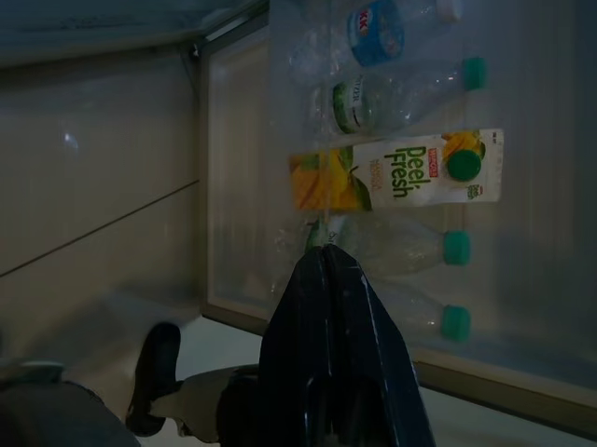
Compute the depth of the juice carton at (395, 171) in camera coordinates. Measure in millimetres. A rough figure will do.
361 millimetres
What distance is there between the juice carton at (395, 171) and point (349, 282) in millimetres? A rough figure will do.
296 millimetres
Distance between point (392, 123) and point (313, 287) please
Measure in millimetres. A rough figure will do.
339 millimetres
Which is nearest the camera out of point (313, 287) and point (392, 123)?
point (313, 287)
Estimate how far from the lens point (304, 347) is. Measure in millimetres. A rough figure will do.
69 millimetres
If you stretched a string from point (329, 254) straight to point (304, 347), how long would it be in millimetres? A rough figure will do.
31 millimetres
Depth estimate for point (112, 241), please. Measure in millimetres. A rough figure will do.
640 millimetres
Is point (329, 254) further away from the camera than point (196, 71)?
no
